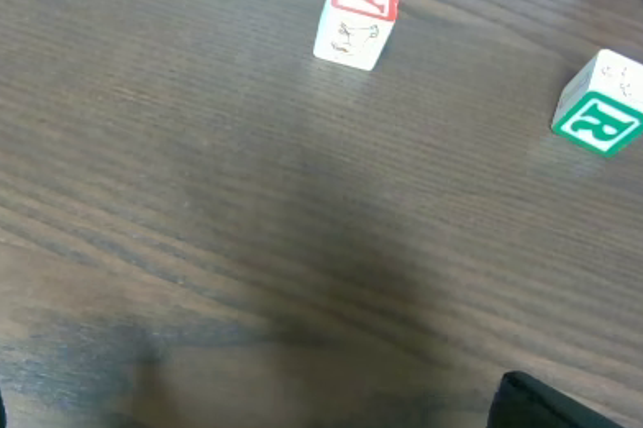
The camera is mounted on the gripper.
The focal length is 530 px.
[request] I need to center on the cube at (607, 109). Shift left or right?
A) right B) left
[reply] A)
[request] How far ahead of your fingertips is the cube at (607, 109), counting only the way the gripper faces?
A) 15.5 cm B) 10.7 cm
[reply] A)
